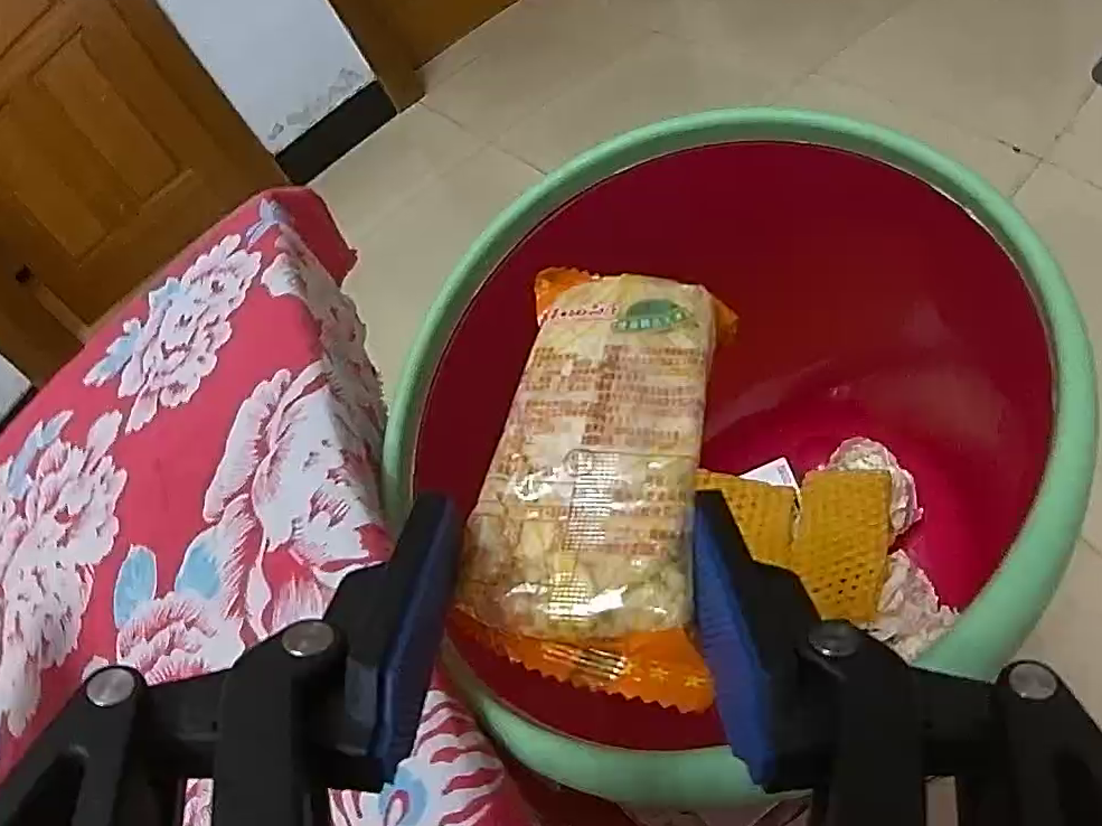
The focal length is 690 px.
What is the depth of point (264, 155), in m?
1.682
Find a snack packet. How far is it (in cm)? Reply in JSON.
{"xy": [575, 550], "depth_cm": 11.4}
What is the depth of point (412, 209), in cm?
145.0
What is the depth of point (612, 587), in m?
0.109
